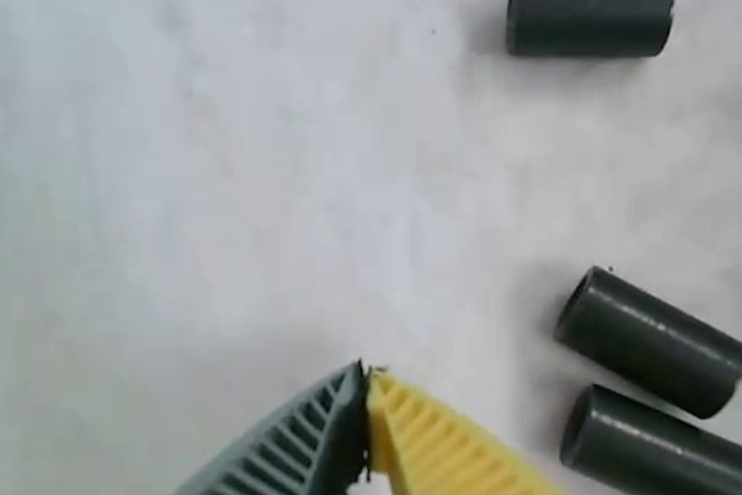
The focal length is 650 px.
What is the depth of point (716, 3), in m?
0.161
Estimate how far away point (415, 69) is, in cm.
16.0
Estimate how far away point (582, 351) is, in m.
0.138
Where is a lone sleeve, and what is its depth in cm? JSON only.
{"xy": [589, 15], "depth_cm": 14.6}
